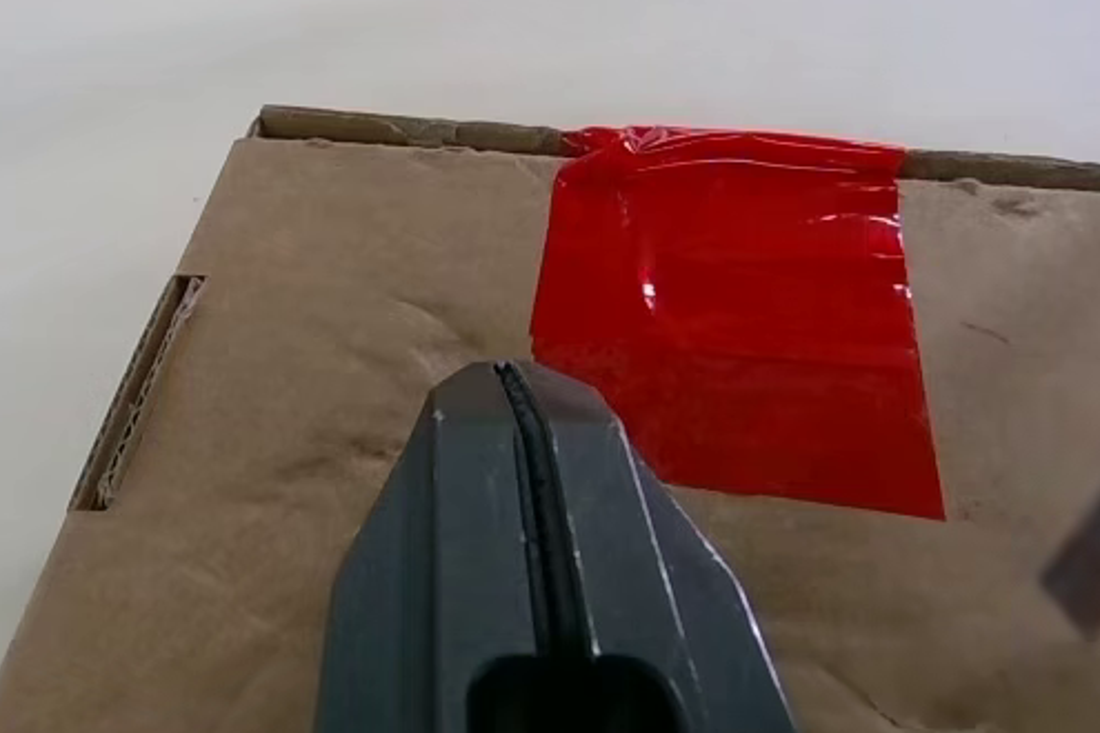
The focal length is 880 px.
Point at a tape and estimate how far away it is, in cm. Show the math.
Pixel: (745, 314)
Opposite edges: (538, 290), (916, 332)
Apparent size = sqrt((916 - 538)**2 + (332 - 290)**2) = 380 px
True size ~ 4.6 cm
Depth = focal length * true size / apparent size = 880 * 4.6 / 380 = 10.7 cm
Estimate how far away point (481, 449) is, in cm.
7.1
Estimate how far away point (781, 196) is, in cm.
11.9
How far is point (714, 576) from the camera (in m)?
0.064
